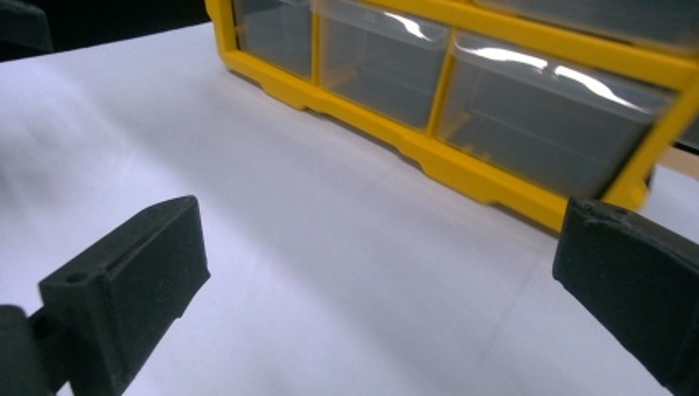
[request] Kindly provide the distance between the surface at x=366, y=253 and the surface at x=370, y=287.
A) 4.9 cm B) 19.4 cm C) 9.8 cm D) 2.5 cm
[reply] D
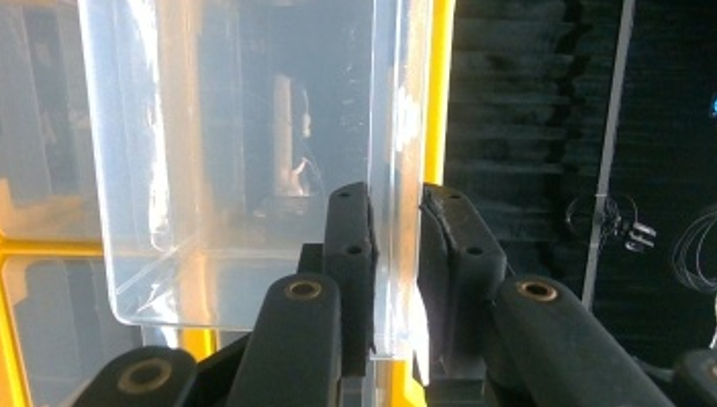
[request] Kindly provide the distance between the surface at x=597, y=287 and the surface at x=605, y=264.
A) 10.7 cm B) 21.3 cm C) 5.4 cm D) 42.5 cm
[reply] A
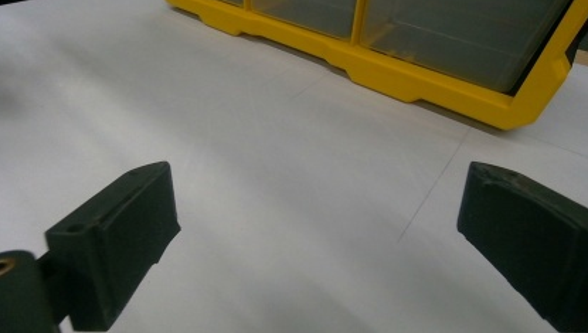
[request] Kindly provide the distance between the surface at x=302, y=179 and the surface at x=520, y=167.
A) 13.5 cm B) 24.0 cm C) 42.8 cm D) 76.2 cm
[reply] A
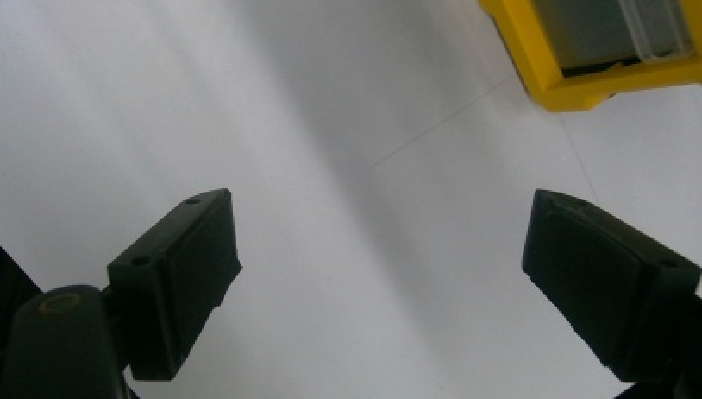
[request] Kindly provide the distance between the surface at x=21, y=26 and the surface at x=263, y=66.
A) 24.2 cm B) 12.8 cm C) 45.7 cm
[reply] B
